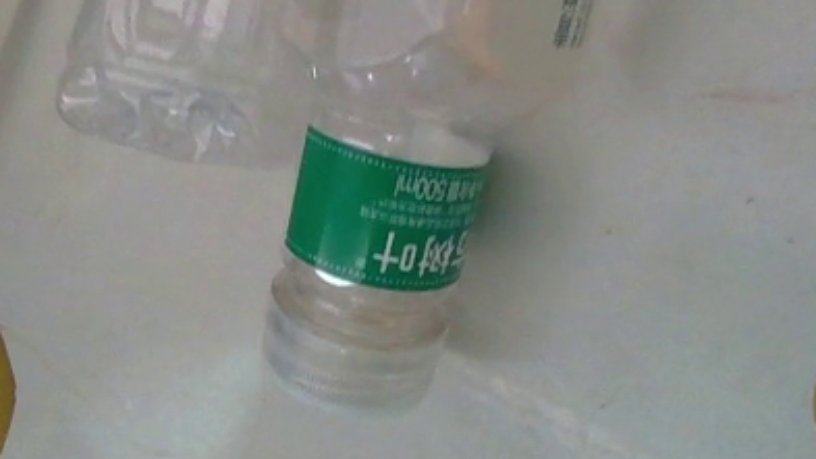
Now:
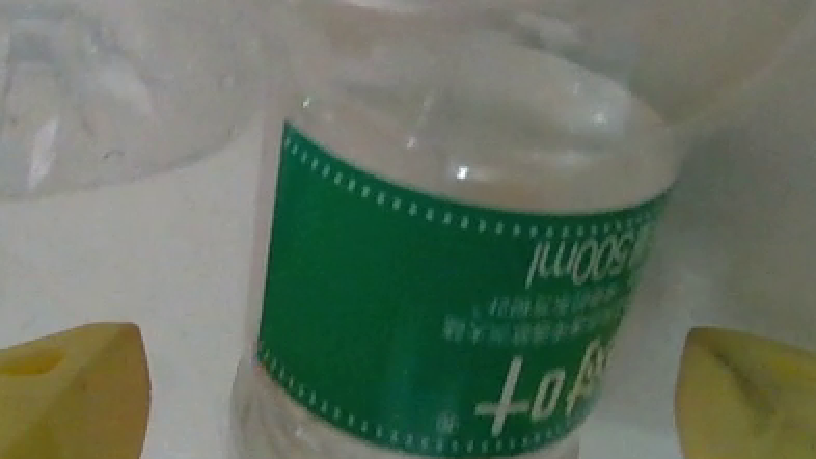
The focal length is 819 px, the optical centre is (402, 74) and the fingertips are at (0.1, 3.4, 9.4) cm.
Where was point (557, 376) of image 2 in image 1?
[412, 247]
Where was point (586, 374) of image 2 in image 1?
[429, 255]
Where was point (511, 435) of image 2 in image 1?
[390, 275]
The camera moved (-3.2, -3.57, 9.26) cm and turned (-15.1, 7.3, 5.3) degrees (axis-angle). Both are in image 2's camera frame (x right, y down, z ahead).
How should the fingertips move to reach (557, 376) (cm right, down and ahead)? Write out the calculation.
In image 1: (412, 247)
Lens distortion: small
Corrected for the turn = (412, 247) rotated by (15.1, -7.3, -5.3) degrees = (313, 32)
Parallax in y = 32 - 376 = -344 px
Pixels from centre = 32 - 74 = -42 px
Depth = (focal length * move down - pixels from centre * move ahead) / parallax = (819 * (-3.57) - (-42) * 9.26) / (-344) = (-2923.83 - (-388.92)) / (-344) = -2534.91 / (-344) = 7.4 cm
Right of the camera = (x - centre x) * depth / focal length = (557 - 402) * 7.4 / 819 = 1.4 cm
Down from the camera = (y - centre y) * depth / focal length = (376 - 74) * 7.4 / 819 = 2.7 cm
Offset = (right, down, depth) - fingertips = (1.4, 2.7, 7.4) - (0.1, 3.4, 9.4) = (1.3, -0.7, -2.0) cm
Between the fingers? maybe
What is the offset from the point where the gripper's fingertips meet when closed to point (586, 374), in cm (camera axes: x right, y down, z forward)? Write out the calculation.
In image 1: (429, 255)
Lens distortion: small
Corrected for the turn = (429, 255) rotated by (15.1, -7.3, -5.3) degrees = (331, 38)
Parallax in y = 38 - 374 = -336 px
Pixels from centre = 38 - 74 = -36 px
Depth = (focal length * move down - pixels from centre * move ahead) / parallax = (819 * (-3.57) - (-36) * 9.26) / (-336) = (-2923.83 - (-333.36)) / (-336) = -2590.47 / (-336) = 7.7 cm
Right of the camera = (x - centre x) * depth / focal length = (586 - 402) * 7.7 / 819 = 1.7 cm
Down from the camera = (y - centre y) * depth / focal length = (374 - 74) * 7.7 / 819 = 2.8 cm
Offset = (right, down, depth) - fingertips = (1.7, 2.8, 7.7) - (0.1, 3.4, 9.4) = (1.6, -0.6, -1.7) cm
Between the fingers? maybe
